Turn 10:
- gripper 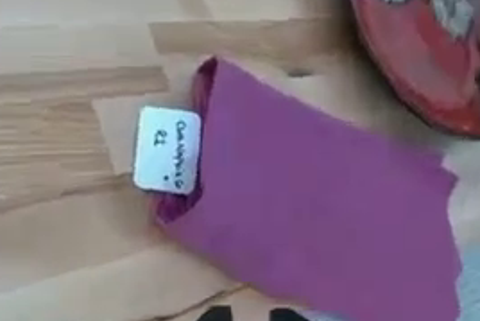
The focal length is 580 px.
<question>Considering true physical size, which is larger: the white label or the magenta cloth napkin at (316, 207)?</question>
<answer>the magenta cloth napkin</answer>
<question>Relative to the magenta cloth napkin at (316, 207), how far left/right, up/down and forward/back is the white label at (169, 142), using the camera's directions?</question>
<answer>9.5 cm left, then 3.5 cm up, then 5.1 cm back</answer>
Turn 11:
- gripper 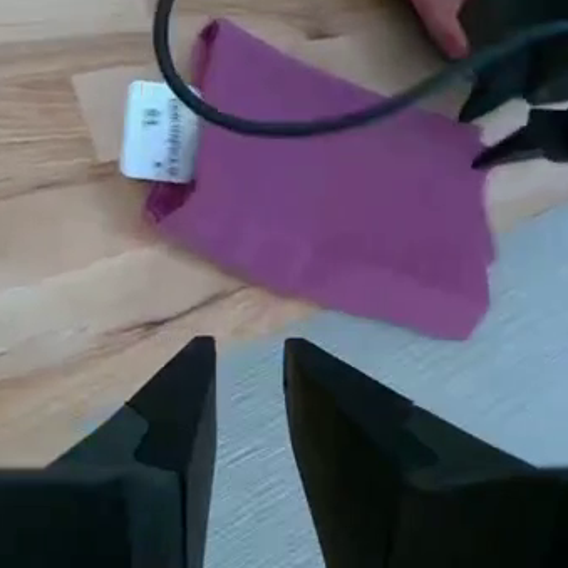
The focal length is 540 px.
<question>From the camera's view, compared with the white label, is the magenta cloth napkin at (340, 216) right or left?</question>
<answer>right</answer>
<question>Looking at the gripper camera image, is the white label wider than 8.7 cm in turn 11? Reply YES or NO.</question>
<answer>NO</answer>
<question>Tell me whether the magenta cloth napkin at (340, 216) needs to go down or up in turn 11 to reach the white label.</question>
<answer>up</answer>
